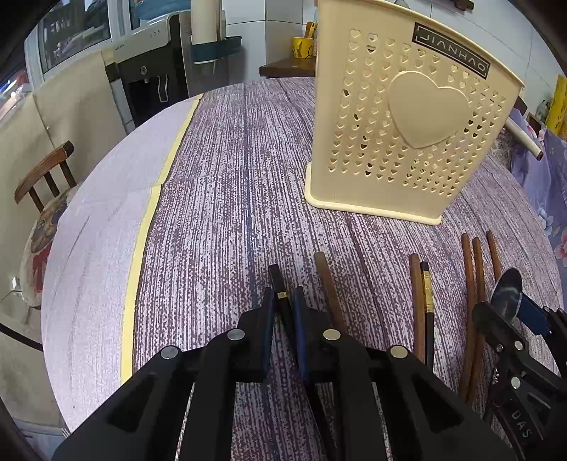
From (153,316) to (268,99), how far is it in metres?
0.36

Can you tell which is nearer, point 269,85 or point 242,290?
point 242,290

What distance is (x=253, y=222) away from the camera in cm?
16.3

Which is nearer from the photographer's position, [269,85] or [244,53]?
[269,85]

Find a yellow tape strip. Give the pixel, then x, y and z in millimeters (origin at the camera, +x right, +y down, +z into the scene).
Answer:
(142,248), at (-113, 8, 146)

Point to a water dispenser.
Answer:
(149, 82)

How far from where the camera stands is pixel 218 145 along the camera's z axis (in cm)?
22.7

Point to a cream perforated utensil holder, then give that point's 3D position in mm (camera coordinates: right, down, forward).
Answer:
(408, 135), at (75, -62, 106)

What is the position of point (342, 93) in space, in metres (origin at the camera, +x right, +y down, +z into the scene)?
(0.031, -0.078, 0.095)

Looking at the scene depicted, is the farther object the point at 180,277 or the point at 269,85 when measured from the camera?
the point at 269,85

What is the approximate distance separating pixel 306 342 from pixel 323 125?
11.5cm

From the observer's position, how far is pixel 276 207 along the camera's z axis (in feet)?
0.56

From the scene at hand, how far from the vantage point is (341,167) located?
140 millimetres

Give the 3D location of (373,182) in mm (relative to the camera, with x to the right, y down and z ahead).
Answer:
(65, -40, 145)

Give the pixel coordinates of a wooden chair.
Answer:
(43, 170)

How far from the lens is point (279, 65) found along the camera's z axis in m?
0.57

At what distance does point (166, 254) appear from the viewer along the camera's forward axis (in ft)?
0.47

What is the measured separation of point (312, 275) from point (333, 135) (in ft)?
0.29

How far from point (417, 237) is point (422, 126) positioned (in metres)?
0.09

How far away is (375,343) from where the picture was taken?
0.11 metres

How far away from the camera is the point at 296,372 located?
0.10 metres
